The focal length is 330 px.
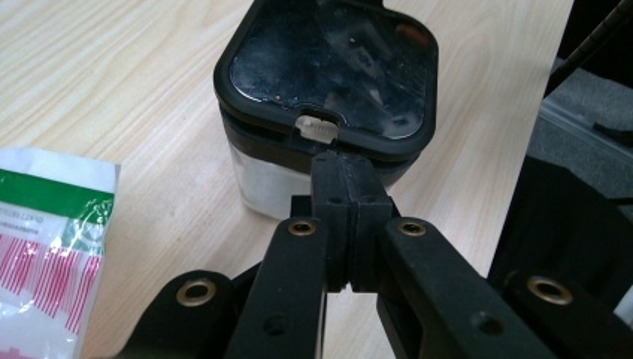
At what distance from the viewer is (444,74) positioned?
248 mm

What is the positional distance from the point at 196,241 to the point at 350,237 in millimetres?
116

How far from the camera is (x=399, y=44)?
126mm

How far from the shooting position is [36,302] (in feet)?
0.355

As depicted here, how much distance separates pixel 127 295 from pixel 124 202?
4.9 centimetres

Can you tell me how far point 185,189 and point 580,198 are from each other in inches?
13.31

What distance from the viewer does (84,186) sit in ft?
0.387

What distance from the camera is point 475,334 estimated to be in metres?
0.047

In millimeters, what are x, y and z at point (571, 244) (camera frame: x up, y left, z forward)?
(-55, -216, 273)

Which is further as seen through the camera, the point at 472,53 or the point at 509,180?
the point at 472,53

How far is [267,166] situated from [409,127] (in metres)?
0.050

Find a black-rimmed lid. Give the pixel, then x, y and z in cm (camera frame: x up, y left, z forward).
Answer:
(329, 68), at (4.0, -0.5, 11.6)

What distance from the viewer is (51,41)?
21.3 cm

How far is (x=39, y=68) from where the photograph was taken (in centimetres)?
20.3

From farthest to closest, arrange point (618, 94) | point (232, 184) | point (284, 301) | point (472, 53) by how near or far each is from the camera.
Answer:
point (618, 94) → point (472, 53) → point (232, 184) → point (284, 301)

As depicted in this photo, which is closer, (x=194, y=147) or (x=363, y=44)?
(x=363, y=44)

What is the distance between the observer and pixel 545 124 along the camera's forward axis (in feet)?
3.669

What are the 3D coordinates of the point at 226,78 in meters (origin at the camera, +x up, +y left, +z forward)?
(0.033, 0.030, 0.107)
